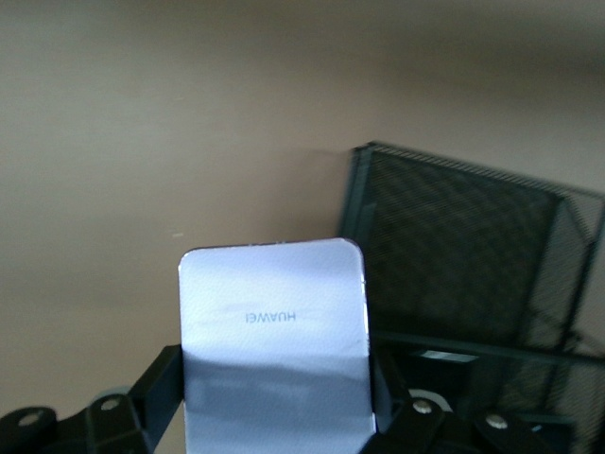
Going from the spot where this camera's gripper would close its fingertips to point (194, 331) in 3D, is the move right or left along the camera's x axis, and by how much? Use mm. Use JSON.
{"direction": "left", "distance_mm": 33}

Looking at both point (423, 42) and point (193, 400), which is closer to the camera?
point (193, 400)

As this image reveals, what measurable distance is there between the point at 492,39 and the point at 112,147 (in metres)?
0.408

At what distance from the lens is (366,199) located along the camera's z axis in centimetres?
38.9

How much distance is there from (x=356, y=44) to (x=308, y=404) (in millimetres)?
347

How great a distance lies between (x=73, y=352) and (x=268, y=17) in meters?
0.407

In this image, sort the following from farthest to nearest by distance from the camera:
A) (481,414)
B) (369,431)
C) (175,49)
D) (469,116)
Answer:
1. (469,116)
2. (175,49)
3. (369,431)
4. (481,414)

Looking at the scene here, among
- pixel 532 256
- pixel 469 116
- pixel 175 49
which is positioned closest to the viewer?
pixel 175 49

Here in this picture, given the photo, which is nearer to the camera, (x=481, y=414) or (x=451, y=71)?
(x=481, y=414)

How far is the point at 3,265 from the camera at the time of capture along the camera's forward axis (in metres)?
0.375

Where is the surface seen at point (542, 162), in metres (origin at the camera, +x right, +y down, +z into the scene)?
(0.263, -0.073, 0.401)

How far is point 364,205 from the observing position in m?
0.390

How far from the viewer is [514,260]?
1.356 feet

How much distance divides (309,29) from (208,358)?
1.108ft

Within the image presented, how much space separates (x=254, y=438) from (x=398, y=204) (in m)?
0.300

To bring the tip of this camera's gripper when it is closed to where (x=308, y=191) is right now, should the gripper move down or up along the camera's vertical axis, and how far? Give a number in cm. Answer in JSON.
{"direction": "up", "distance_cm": 9.9}

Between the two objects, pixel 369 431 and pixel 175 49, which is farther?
pixel 175 49

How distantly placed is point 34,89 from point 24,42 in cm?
4.3

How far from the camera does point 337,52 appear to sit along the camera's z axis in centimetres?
37.0

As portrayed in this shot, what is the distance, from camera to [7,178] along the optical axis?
36.3 centimetres

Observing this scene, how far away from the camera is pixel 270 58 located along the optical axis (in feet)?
1.202

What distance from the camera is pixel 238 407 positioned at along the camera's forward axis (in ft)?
0.461

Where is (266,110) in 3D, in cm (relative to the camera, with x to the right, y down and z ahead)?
(-4.0, -12.1, 37.3)

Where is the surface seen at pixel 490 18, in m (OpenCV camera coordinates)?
(0.192, -0.218, 0.376)

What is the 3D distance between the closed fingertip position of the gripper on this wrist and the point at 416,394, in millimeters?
143

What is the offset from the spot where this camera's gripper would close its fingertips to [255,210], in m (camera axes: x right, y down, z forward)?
(-0.041, -0.079, 0.222)

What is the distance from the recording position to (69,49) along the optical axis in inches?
13.85
